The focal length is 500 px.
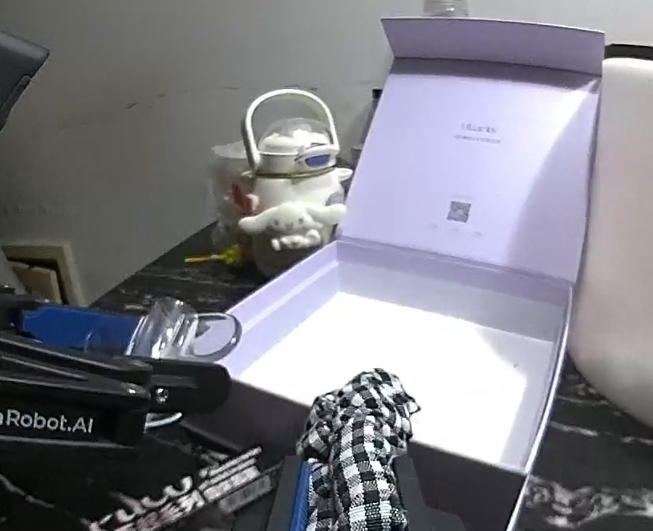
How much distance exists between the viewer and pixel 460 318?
426 mm

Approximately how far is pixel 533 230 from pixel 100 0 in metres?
0.830

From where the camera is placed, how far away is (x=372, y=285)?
46.3 cm

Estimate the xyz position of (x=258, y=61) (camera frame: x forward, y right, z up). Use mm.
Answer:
(704, -103, 313)

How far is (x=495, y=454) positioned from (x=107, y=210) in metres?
0.860

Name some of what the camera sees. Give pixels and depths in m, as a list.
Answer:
- black-and-white checked scrunchie (358, 476): 0.093 m

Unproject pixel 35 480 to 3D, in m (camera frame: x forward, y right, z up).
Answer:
(0.263, -0.195, -0.133)

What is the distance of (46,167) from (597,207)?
3.317 feet

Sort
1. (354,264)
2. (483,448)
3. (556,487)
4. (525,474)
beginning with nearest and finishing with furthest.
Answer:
(525,474)
(556,487)
(483,448)
(354,264)

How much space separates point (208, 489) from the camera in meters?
0.240

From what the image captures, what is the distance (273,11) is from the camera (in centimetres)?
66.8

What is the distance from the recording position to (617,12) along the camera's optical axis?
50.5 centimetres

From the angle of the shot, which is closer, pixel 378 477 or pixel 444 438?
pixel 378 477

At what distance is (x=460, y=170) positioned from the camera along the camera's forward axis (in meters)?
0.436

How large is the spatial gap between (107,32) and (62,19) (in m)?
0.138

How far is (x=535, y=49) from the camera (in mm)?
420

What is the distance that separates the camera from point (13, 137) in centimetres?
94.1

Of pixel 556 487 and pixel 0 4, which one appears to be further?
pixel 0 4
